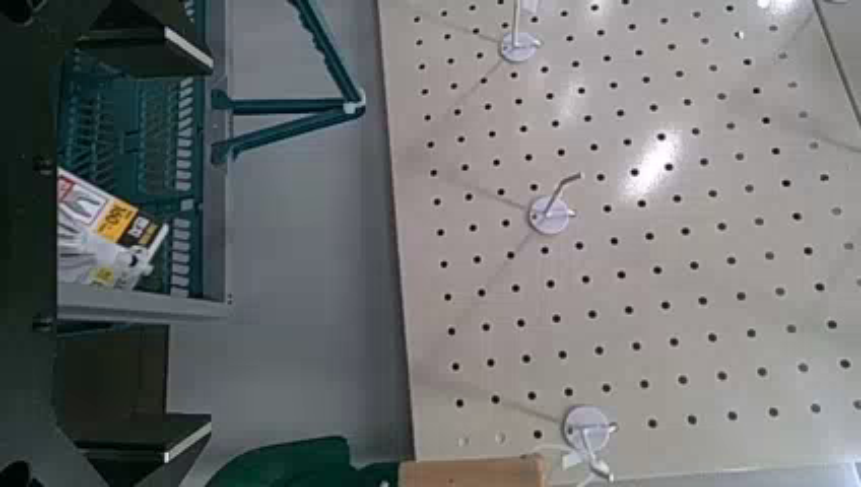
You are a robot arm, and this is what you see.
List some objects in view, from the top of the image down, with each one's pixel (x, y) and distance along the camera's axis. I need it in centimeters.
- white pegboard hook: [518, 45], 41.9 cm
- green plastic basket: [141, 143], 34.6 cm
- white pegboard hook: [551, 216], 37.4 cm
- beige pegboard: [650, 218], 36.6 cm
- yellow and white package: [104, 240], 28.9 cm
- white pegboard hook: [585, 429], 33.4 cm

